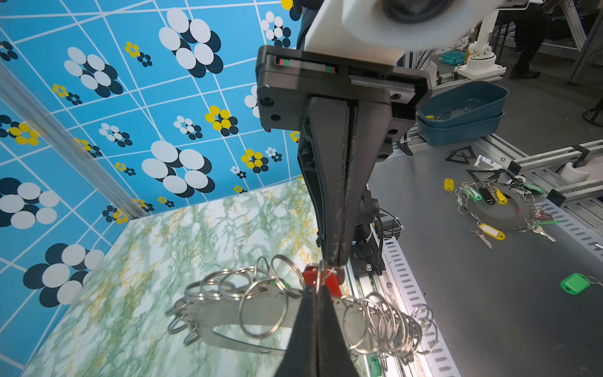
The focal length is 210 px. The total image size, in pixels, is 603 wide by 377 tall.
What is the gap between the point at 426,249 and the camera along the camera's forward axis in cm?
40.1

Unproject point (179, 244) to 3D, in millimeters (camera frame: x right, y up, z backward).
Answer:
(-405, -195, -630)

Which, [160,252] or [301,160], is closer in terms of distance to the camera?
[301,160]

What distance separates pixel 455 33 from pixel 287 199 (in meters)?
0.60

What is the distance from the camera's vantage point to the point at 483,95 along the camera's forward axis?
0.61 metres

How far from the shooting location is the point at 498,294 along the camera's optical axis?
0.32 m

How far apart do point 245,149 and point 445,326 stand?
656 mm

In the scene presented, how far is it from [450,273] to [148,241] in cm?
82.9

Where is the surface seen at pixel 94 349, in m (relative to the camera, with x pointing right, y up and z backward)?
(-0.482, -0.355, -0.462)

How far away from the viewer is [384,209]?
19.32 inches

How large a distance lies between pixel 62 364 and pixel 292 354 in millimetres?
743

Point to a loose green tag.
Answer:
(575,283)

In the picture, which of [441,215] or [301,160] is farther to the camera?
[441,215]

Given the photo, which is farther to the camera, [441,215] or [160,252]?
[160,252]

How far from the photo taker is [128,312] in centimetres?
51.1

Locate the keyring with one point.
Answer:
(225, 310)

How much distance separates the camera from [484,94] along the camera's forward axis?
61.3 centimetres

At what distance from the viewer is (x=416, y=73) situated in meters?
0.11

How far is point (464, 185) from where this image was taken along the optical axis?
441 mm
